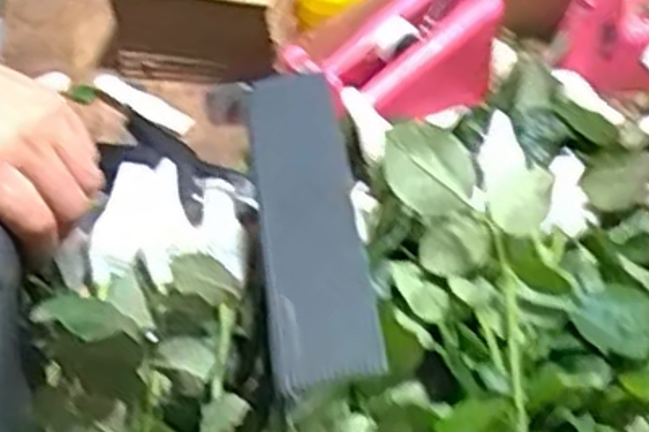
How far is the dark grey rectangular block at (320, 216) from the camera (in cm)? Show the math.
Edge pixels: (281, 74), (332, 382)
True span: about 16.8 cm
Apparent span = sqrt((332 - 281)^2 + (382 - 74)^2) = 312 px
Focal length: about 1000 px
Depth = focal length * true span / apparent span = 1000 * 16.8 / 312 = 53.8 cm
